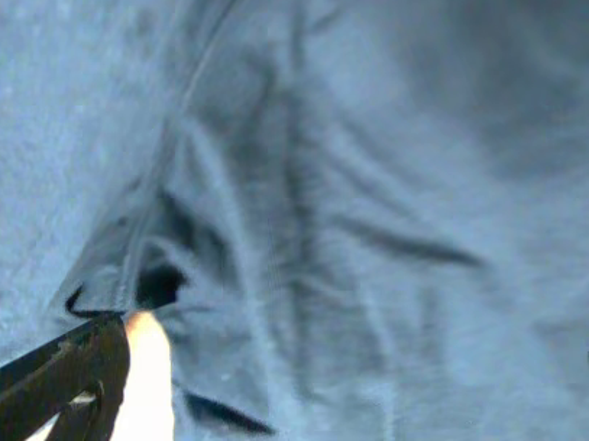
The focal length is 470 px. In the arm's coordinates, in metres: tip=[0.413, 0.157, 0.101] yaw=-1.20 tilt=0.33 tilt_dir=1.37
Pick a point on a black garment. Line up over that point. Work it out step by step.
Black garment: pixel (387, 139)
Going straight down, the gripper lands at: (430, 198)
Error right in the picture ≈ -0.019 m
Error up in the picture ≈ 0.025 m
Picture right, in the arm's axes = (cos(yaw), sin(yaw)) = (cos(-1.20), sin(-1.20)) = (0.362, -0.932)
Picture up, in the arm's axes = (-sin(yaw), cos(yaw)) = (0.932, 0.362)
Move = error right * picture right + error up * picture up = -0.019 * (0.362, -0.932) + 0.025 * (0.932, 0.362) = (0.016, 0.027) m
Target = tip + move = (0.413, 0.157) + (0.016, 0.027) = (0.429, 0.184) m
Distance to move = sqrt(0.016^2 + 0.027^2) = 0.031 m
Lined up already (within 0.02 m)? 0.031 >= 0.02, so no
